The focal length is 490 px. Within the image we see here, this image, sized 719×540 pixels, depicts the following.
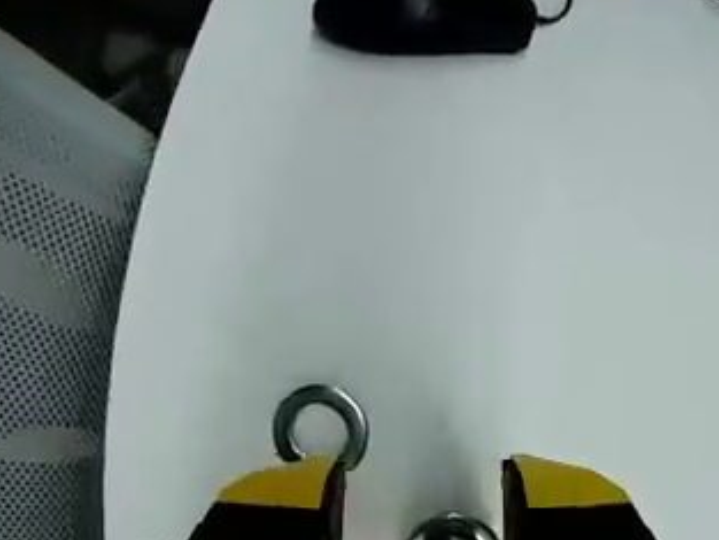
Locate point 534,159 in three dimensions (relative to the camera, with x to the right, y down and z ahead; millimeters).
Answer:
(77, -49, 201)

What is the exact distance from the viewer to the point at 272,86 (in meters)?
0.22

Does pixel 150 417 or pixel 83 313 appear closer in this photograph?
pixel 150 417

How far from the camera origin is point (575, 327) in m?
0.18

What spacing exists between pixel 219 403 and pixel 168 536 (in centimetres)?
6.4

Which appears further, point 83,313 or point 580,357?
point 83,313

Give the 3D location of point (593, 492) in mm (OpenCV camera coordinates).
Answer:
(46, 45, 82)

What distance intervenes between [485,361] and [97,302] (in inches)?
7.05

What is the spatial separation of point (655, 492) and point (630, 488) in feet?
0.04

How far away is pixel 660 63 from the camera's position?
0.21 meters

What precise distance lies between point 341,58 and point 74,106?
131mm

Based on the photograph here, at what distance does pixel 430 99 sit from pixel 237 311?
12.8 cm

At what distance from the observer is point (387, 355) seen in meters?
0.18

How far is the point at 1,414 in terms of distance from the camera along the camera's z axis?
164mm

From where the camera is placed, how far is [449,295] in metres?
0.19

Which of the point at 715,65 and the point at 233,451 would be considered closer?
the point at 233,451

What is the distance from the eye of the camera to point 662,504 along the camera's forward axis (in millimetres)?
155

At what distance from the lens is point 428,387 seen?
0.588ft

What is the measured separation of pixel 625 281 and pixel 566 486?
0.13 metres

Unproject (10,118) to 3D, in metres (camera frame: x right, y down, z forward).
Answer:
(-0.146, -0.060, 0.156)

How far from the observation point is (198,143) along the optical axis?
0.22 m
